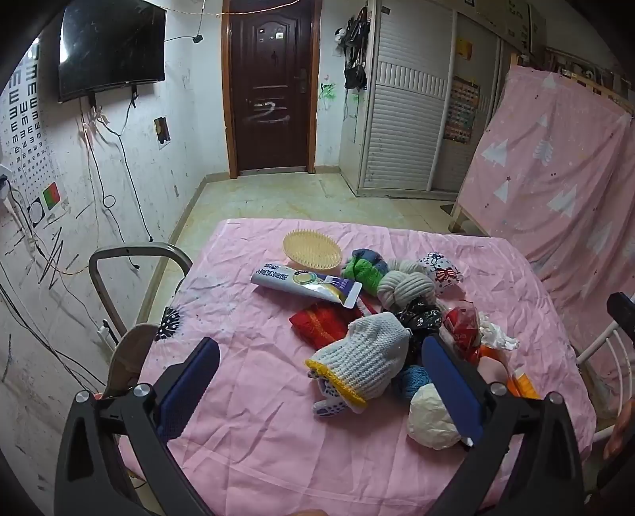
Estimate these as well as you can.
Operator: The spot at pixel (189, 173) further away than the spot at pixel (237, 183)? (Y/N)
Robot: N.
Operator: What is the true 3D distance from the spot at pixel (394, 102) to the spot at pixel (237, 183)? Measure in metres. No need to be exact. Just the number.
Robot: 1.7
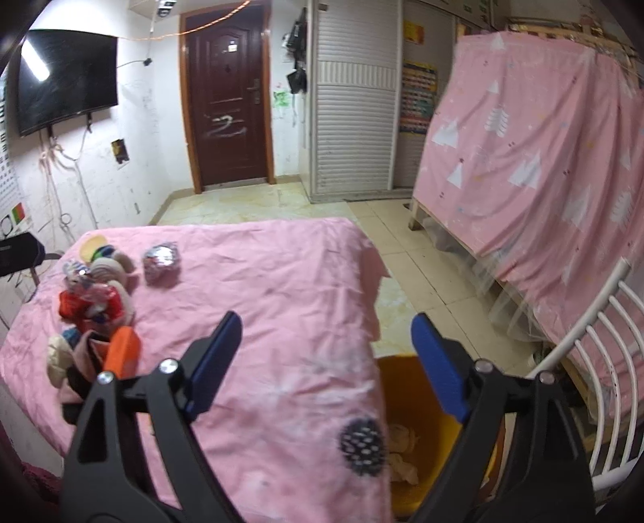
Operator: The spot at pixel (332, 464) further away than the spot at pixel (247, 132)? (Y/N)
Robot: N.
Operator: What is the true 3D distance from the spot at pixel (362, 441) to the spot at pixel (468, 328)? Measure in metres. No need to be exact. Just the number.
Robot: 1.2
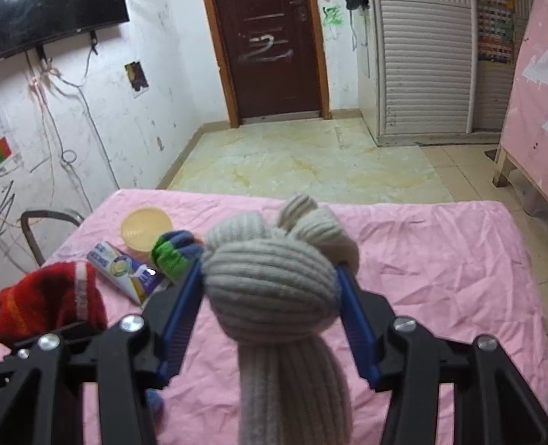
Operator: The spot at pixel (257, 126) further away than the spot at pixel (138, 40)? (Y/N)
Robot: Y.
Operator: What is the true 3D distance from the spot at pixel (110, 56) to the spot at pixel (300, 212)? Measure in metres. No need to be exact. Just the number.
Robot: 1.7
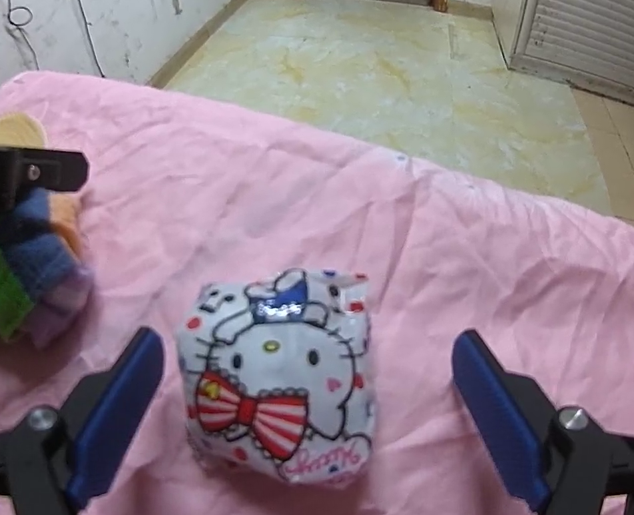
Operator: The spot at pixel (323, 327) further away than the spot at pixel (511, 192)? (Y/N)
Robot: N.
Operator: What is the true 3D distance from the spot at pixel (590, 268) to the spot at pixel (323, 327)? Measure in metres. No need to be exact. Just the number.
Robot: 0.1
